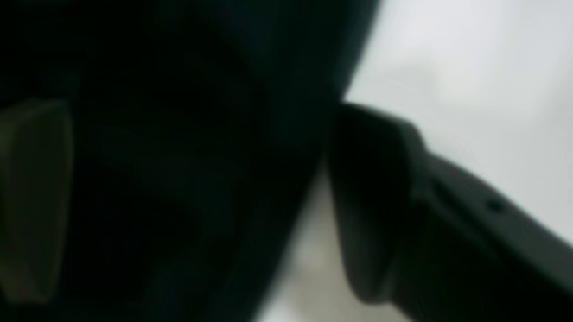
**Is the surface at <92, 108> in excess of 0.06 meters from the lens?**
Yes.

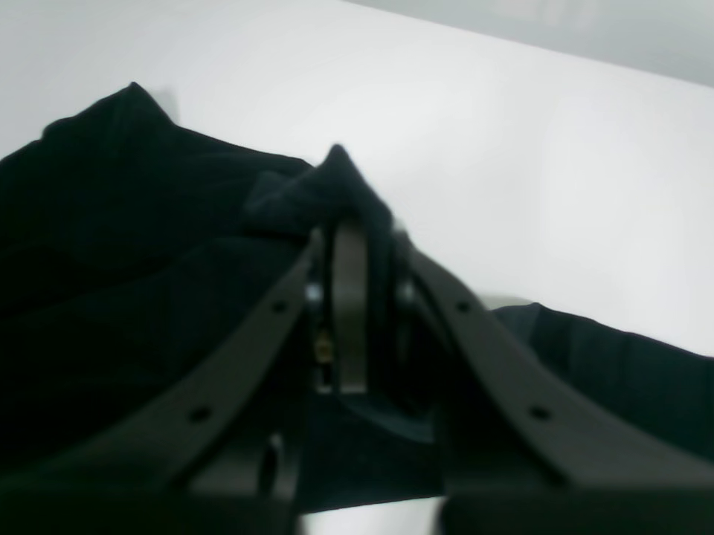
**Is the surface at <259, 72> in excess of 0.29 meters from the lens?**
Yes.

